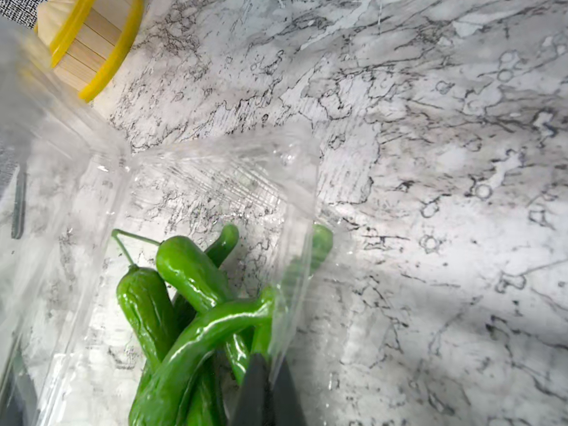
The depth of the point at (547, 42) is 13.3cm.
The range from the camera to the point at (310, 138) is 18.6cm.
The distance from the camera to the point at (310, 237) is 16.2cm.
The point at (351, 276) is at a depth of 15.1cm.
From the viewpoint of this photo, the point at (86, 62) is 36.5cm away.
